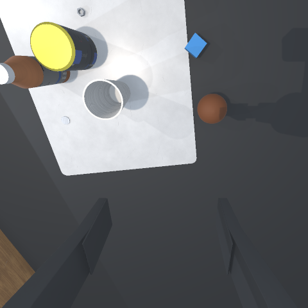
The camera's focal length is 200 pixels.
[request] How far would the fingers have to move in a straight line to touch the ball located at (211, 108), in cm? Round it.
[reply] The ball located at (211, 108) is 33cm away.
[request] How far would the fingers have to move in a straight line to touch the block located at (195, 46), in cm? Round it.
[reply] The block located at (195, 46) is 38cm away.
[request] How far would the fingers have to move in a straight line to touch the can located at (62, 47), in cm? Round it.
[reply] The can located at (62, 47) is 35cm away.
